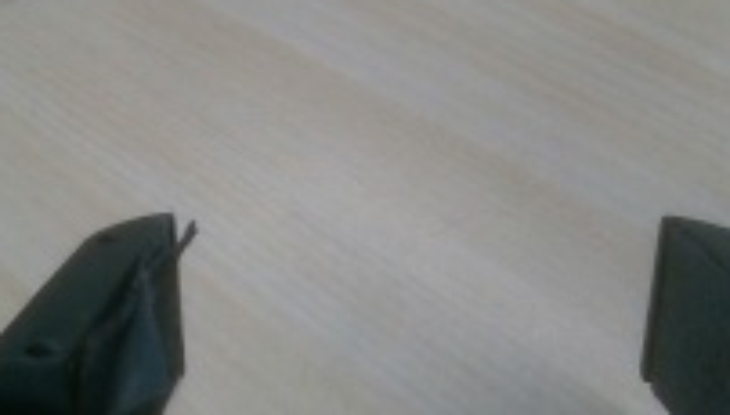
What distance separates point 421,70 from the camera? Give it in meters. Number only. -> 0.176
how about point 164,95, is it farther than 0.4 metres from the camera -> no
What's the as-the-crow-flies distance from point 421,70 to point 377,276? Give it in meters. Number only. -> 0.051
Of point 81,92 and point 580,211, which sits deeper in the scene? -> point 81,92
